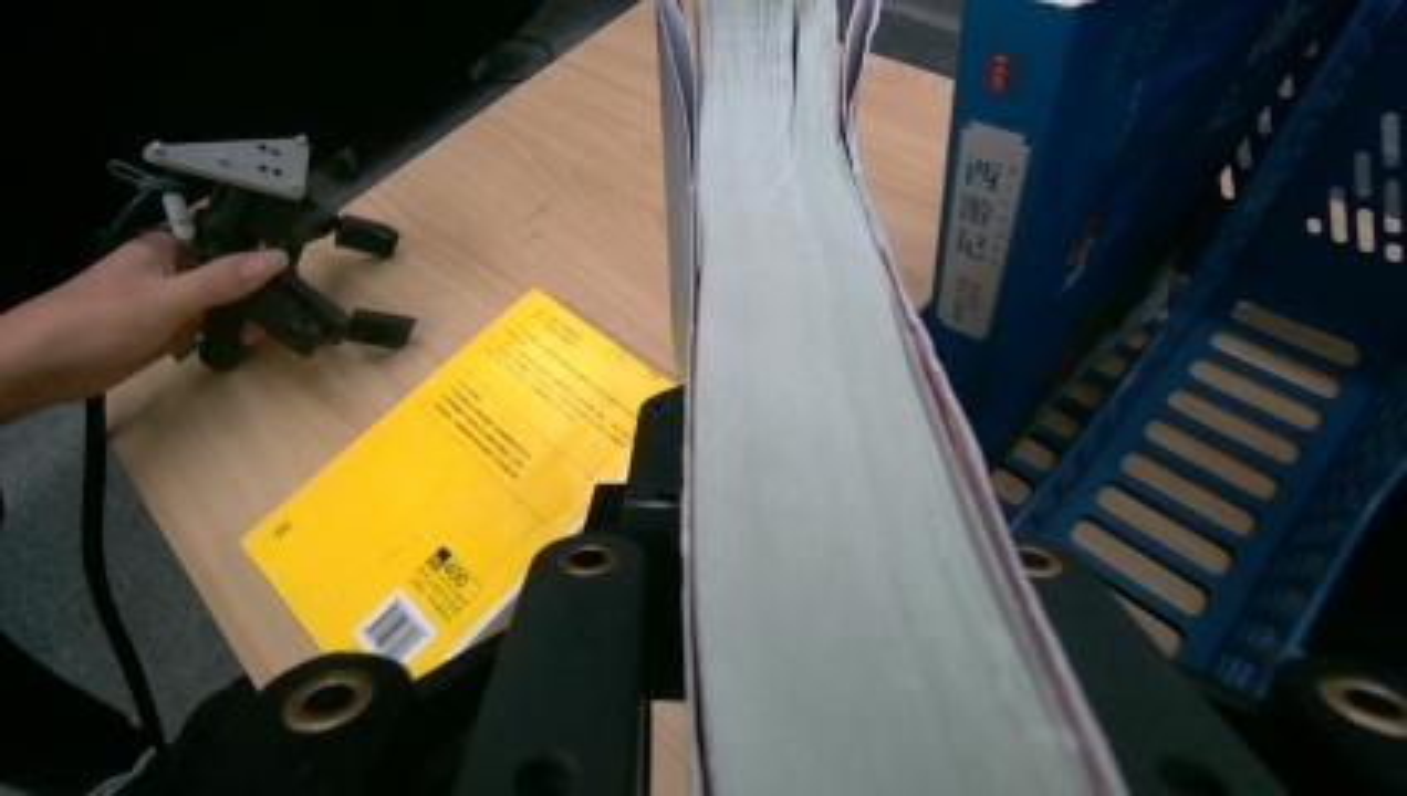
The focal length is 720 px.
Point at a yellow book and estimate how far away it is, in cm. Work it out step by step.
Location: (393, 552)
Edges: (310, 629), (630, 354)
Size in the image = √((630 − 310)² + (629 − 354)²) = 422 px
Actual size ≈ 21.6 cm
Depth = focal length × actual size ÷ size in the image = 720 × 21.6 ÷ 422 = 36.9 cm
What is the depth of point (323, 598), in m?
0.36
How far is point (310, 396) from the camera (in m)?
0.47
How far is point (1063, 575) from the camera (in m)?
0.07
